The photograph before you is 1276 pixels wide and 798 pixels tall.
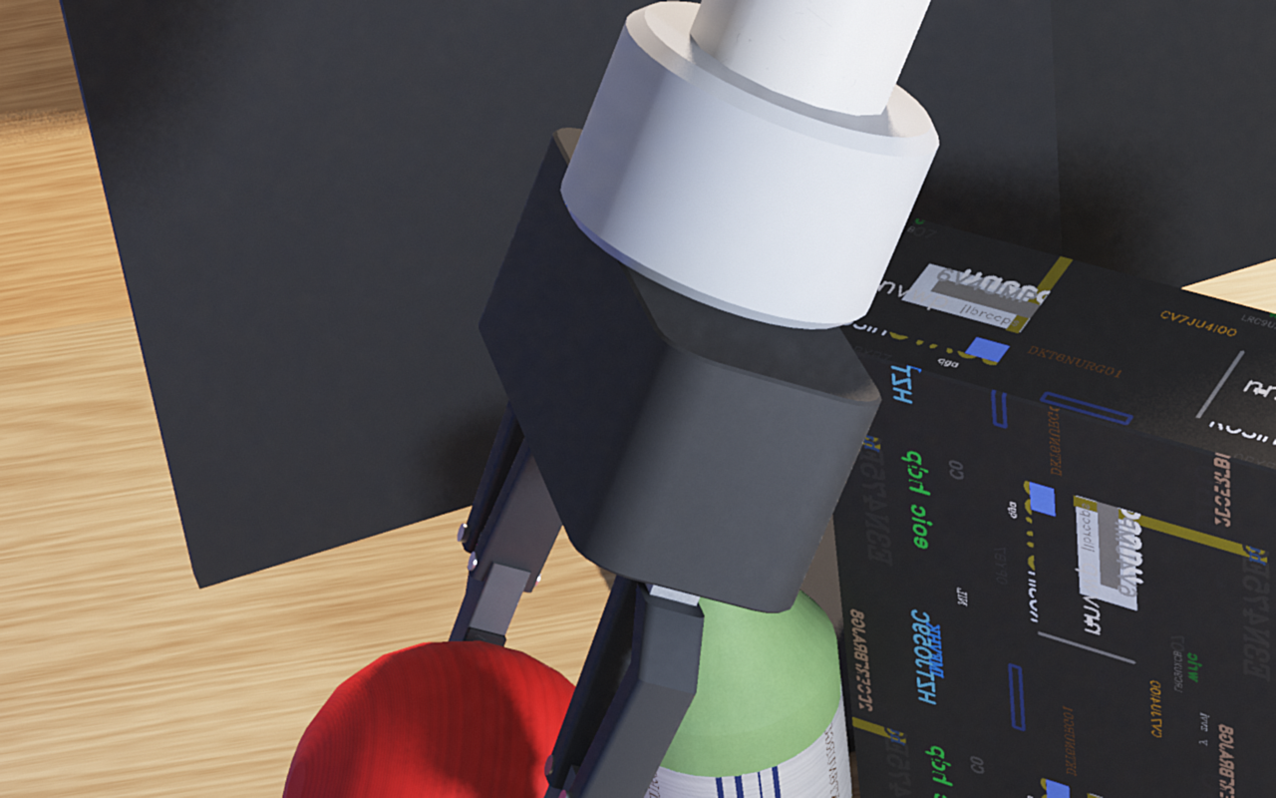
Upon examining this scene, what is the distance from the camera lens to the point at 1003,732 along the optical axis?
1.163 metres

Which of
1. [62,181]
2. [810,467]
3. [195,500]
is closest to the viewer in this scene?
[810,467]

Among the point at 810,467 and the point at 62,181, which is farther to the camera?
the point at 62,181

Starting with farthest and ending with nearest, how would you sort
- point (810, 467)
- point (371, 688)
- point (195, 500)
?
point (195, 500), point (371, 688), point (810, 467)

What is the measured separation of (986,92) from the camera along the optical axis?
1.224 m

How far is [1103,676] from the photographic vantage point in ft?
3.696

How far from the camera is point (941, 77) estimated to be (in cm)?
121.4

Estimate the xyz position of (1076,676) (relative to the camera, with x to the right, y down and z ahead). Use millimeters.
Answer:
(120, 76, 1132)

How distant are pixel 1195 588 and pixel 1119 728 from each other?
66 mm

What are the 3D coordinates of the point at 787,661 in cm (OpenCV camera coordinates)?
(4.1, 7.3, 114.8)

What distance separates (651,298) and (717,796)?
33.9cm

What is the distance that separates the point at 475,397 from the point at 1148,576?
25.6 centimetres

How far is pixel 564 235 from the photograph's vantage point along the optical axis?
0.904 meters

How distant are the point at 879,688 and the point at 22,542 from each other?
36.5cm

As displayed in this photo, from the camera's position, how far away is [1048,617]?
3.685ft

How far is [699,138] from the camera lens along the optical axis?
848 millimetres

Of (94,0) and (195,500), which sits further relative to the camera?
(195,500)

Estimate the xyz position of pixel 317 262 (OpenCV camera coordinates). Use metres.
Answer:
(-0.094, -0.040, 1.213)

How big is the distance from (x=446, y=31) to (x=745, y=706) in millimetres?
210

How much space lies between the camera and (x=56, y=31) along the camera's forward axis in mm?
3220

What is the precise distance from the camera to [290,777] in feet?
3.049

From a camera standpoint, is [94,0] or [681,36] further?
[94,0]

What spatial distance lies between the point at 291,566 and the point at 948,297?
1.154ft
